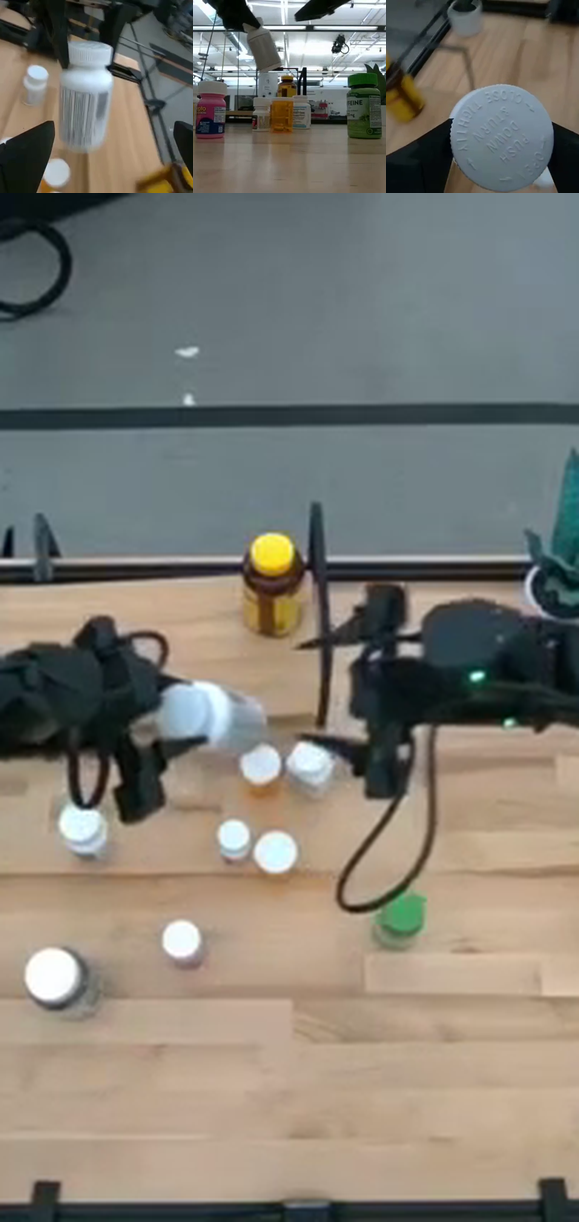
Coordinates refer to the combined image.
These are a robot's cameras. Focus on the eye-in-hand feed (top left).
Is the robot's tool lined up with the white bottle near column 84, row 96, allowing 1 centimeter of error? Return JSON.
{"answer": false}

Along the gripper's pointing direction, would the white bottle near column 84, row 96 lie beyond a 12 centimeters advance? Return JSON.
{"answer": false}

